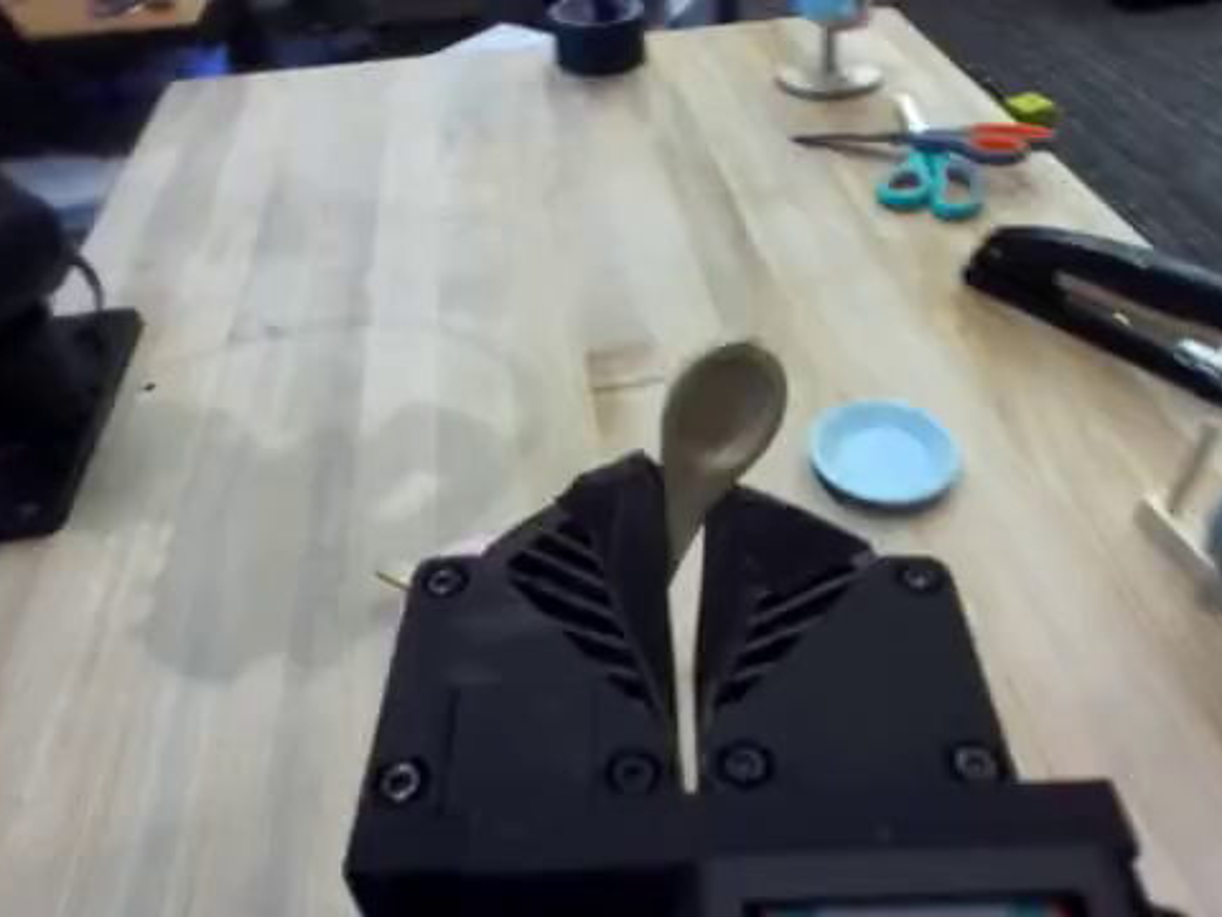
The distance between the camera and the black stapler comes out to 560 mm.
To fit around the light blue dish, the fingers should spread 79 mm.
